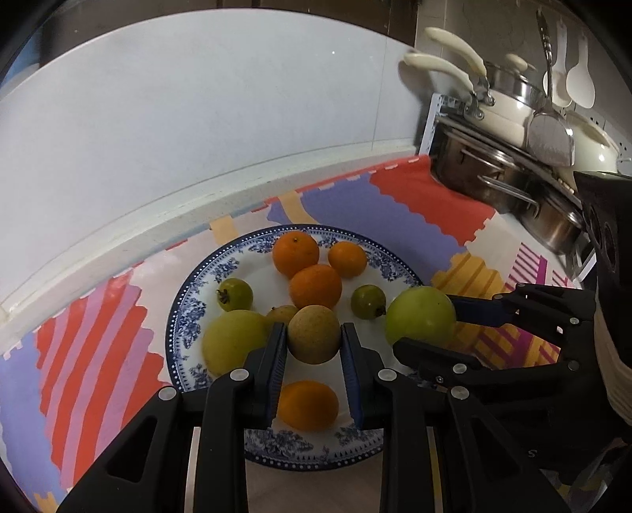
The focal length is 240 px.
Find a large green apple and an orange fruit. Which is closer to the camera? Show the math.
Large green apple: at (422, 314), depth ≈ 13.1 cm
Orange fruit: at (295, 250), depth ≈ 19.7 cm
Compare the depths: 13.1 < 19.7
Closer to the camera: large green apple
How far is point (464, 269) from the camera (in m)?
0.240
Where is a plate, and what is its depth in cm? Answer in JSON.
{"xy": [279, 446], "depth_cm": 11.4}
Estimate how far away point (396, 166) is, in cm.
37.4
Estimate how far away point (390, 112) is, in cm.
32.3
